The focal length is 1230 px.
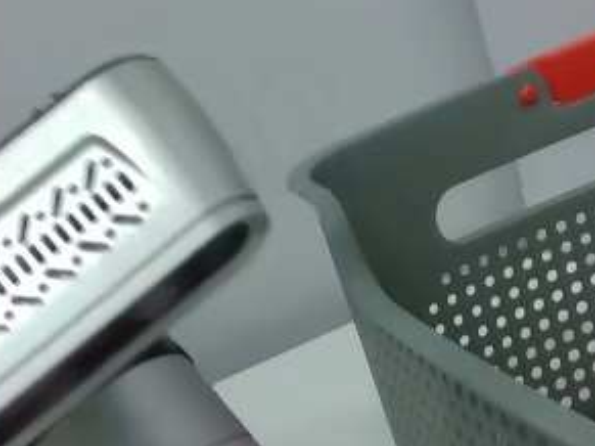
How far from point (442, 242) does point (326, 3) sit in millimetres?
327

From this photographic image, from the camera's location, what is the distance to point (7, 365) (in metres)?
0.271

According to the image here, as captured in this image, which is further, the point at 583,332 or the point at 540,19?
the point at 540,19

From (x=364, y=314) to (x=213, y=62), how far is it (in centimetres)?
40.4

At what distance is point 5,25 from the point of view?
2.555 ft

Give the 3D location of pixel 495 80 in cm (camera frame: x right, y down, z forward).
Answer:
(8.5, -6.1, 54.2)

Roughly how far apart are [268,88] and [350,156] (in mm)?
324

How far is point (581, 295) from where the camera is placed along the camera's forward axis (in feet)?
1.874

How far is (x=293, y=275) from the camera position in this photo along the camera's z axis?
86.6 centimetres

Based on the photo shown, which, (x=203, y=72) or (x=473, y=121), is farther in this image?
(x=203, y=72)

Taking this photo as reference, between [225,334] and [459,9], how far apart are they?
0.892ft

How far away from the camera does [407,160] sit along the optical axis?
0.531 metres

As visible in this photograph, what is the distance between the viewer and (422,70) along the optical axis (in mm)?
854

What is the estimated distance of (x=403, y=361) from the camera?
0.441 metres

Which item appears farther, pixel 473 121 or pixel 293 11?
pixel 293 11

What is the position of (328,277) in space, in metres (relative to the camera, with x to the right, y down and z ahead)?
(0.022, 0.038, 0.873)

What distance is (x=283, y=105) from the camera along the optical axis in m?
0.837

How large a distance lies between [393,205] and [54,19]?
0.343 meters

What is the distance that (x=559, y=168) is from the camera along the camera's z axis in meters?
0.843

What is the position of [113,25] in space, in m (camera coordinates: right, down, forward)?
(-0.118, -0.126, 0.796)

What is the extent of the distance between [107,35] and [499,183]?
0.936ft
